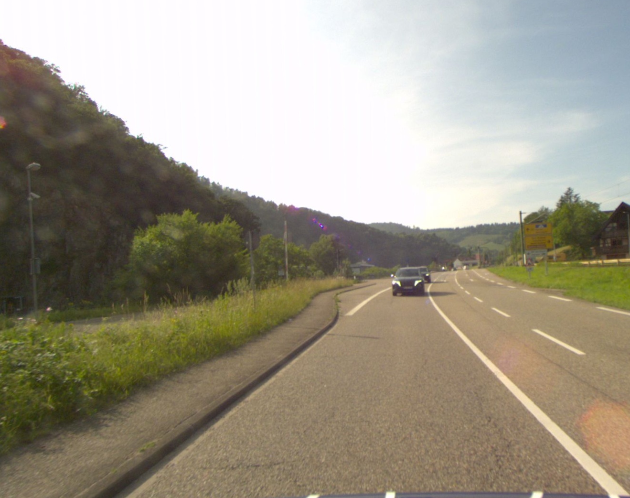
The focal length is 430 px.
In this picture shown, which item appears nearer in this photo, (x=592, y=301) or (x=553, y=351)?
(x=553, y=351)

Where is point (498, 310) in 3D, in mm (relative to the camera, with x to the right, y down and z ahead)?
(6992, 2311, 15290)

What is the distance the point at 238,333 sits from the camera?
8927 mm

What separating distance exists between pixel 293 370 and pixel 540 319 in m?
8.62

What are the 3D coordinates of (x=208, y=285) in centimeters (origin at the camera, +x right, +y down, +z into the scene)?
(-800, 303, 3694)

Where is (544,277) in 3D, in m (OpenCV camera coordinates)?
(18.48, 2.22, 31.89)

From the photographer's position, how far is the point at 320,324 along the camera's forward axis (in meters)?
13.1

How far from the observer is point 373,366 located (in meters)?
7.40

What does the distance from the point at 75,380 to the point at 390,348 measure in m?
5.66

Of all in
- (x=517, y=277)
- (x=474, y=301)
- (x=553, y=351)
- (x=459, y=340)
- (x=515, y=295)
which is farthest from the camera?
(x=517, y=277)

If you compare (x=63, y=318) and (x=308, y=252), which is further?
(x=308, y=252)

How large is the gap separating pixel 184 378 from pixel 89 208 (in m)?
90.6

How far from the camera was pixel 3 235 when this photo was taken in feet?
269

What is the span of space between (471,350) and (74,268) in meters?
84.7

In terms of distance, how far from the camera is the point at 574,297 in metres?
17.8

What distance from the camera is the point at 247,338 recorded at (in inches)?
399

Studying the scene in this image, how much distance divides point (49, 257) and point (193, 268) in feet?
193

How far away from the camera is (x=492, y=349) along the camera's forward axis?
26.9ft

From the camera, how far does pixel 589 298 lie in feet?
53.4

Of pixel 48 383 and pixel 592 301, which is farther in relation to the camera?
pixel 592 301

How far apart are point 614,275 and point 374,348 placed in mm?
21705

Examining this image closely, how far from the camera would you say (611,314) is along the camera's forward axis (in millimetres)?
12377

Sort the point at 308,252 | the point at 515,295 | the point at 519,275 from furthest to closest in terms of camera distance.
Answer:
the point at 308,252, the point at 519,275, the point at 515,295
